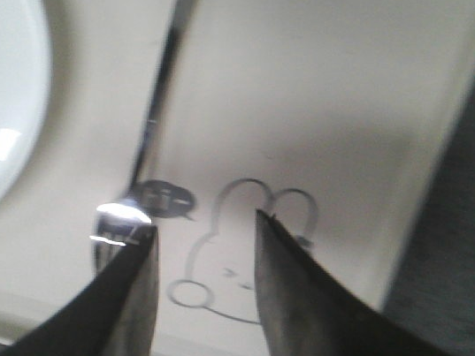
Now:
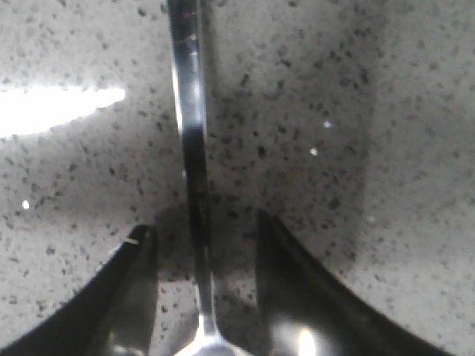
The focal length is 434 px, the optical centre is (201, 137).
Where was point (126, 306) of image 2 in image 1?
on the gripper
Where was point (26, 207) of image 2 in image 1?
out of view
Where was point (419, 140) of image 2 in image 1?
out of view
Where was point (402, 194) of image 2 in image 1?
out of view
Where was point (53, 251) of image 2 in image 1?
out of view
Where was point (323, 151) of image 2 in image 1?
out of view
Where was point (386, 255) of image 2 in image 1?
out of view
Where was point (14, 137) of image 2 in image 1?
out of view
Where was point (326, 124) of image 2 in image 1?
out of view
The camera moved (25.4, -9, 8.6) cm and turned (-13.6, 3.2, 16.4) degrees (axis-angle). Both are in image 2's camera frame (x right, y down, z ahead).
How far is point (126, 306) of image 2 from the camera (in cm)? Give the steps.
Same point in image 1: it moves with the camera, so can't triangulate
Estimated depth ~ 7.9 cm
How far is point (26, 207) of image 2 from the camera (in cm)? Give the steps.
Same point in image 1: out of view, so can't triangulate
Estimated depth ~ 12.2 cm
